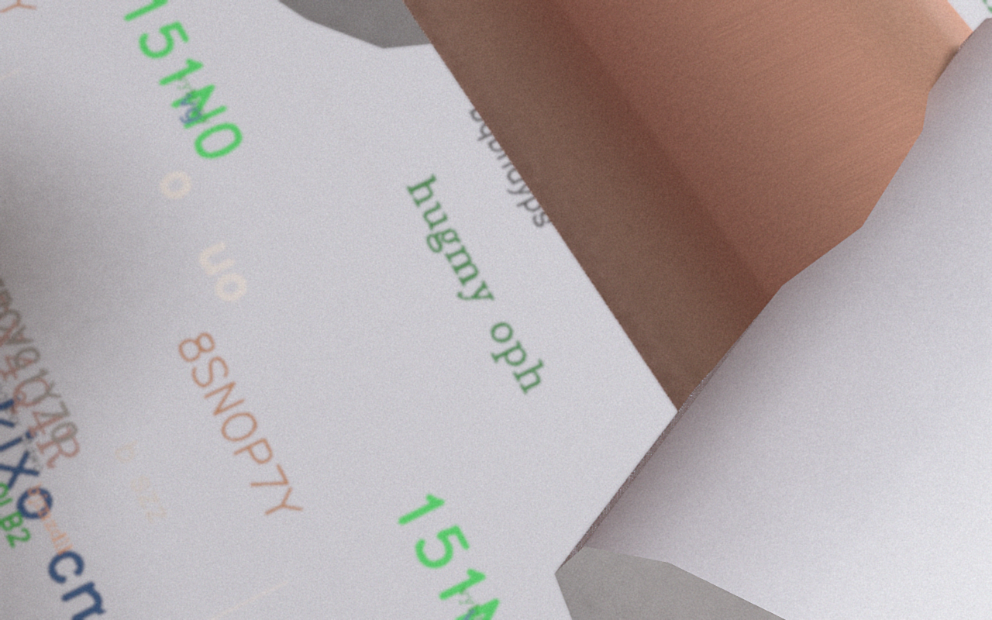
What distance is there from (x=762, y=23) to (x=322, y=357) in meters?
0.352

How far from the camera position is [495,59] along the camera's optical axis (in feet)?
1.582

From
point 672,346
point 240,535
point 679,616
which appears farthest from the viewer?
point 240,535

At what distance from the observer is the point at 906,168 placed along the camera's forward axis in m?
0.431

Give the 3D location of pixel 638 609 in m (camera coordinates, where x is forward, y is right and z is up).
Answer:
(0.423, 0.020, -0.043)

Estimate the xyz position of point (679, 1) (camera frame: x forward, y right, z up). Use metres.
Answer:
(0.457, 0.028, 0.048)

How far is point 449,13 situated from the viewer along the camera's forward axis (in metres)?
0.495

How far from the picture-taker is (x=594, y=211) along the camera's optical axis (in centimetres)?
46.3

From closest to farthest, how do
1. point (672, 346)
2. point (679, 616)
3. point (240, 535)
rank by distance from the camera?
point (679, 616)
point (672, 346)
point (240, 535)

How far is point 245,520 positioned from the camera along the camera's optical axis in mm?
770

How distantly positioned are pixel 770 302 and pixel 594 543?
0.046m

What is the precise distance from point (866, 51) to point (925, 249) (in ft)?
0.150

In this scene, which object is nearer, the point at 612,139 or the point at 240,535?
the point at 612,139

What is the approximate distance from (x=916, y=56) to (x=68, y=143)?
408 mm

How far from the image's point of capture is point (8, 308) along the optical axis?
2.608 ft

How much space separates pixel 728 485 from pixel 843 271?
40mm

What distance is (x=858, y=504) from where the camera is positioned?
15.40 inches

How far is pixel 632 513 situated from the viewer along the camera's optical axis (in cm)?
41.3

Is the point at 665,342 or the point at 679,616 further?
the point at 665,342

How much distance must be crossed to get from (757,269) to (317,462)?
1.168 feet

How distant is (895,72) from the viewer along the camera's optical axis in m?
0.445

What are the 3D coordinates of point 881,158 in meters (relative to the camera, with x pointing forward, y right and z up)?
(0.434, 0.057, 0.022)
